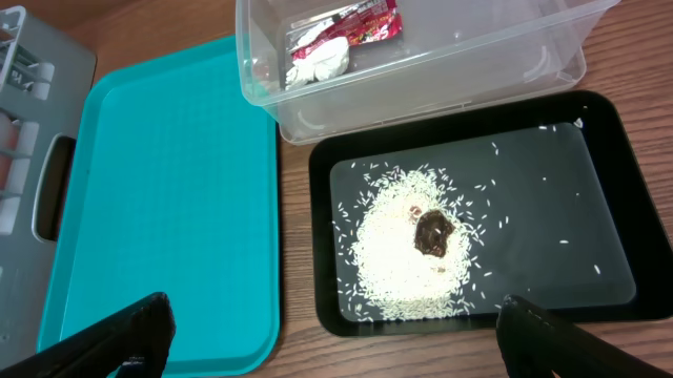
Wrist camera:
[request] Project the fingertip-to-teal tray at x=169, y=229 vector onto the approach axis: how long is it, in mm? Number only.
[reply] 278
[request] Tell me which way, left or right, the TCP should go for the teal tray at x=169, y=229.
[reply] left
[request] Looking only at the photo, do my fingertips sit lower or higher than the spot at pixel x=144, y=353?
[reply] higher
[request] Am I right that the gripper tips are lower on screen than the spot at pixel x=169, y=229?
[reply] yes
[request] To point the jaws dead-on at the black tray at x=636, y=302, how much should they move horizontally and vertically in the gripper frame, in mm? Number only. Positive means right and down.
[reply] (237, 121)
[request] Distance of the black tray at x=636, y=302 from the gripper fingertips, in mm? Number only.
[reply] 298
